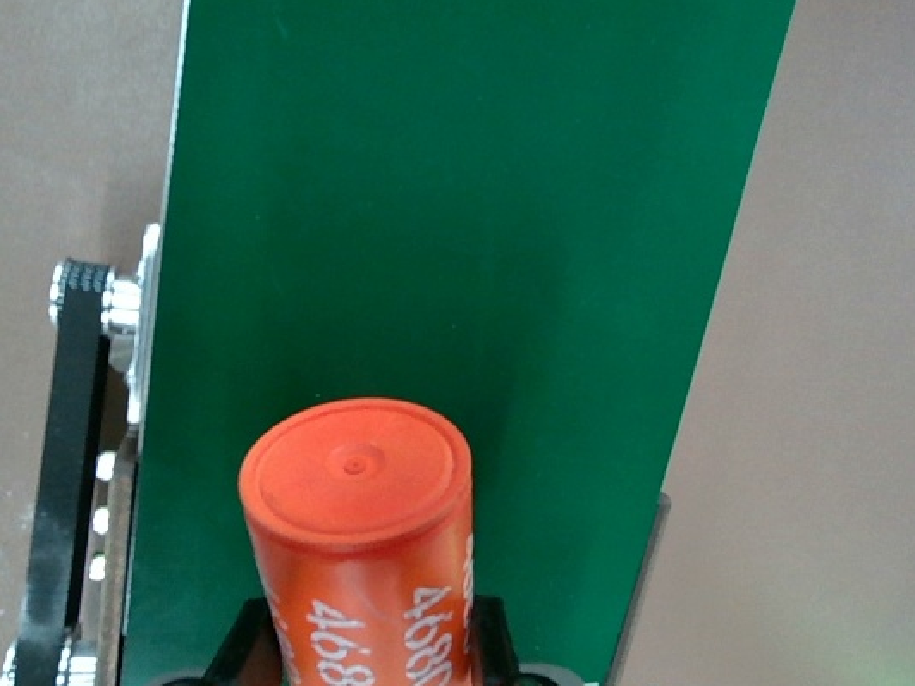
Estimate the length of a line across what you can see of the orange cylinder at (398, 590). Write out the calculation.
Actual size ≈ 4.1 cm
Edge pixels: (267, 593), (470, 589)
Size in the image = √((470 - 267)² + (593 - 589)²) = 203 px
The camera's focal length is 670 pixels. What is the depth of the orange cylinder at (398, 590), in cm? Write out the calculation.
Distance = focal length · actual size / size in the image = 670 · 4.1 / 203 = 13.5 cm
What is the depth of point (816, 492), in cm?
31.9
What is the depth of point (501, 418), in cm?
18.2
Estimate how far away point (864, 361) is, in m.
0.307
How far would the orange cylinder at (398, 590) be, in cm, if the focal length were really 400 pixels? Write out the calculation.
Distance = focal length · actual size / size in the image = 400 · 4.1 / 203 = 8.1 cm
